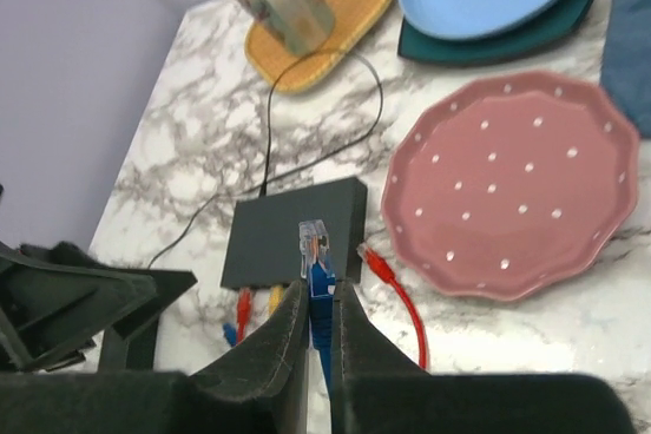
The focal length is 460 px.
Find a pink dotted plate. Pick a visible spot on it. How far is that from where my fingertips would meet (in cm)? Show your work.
Where the fingertips would meet: at (323, 295), depth ≈ 14.9 cm
Pink dotted plate: at (511, 186), depth ≈ 36.3 cm
Ahead = object depth - fingertip depth = 36.3 - 14.9 = 21.4 cm
Right of the fingertips ≈ 13.8 cm
Down from the fingertips ≈ -5.6 cm
Total distance = sqrt(ahead^2 + right^2 + down^2) = sqrt(21.4^2 + 13.8^2 + (-5.6)^2) = 26.1 cm
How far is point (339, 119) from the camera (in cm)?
51.1
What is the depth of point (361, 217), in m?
0.433
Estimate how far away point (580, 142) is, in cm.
34.5
